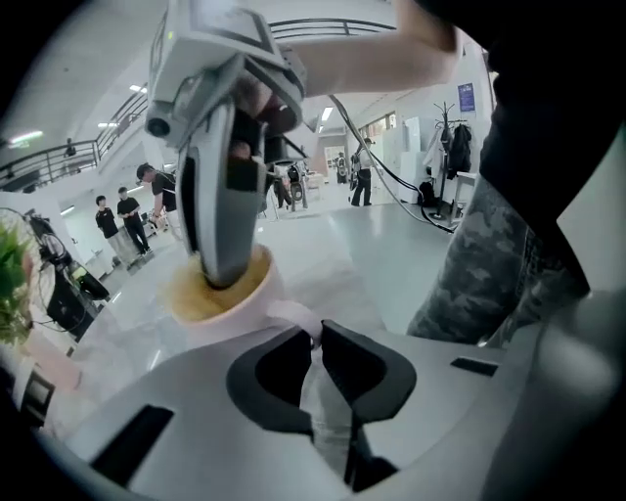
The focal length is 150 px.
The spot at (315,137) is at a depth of 0.13m.
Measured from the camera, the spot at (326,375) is 0.10m away.
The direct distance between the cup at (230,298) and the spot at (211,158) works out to 0.10m.
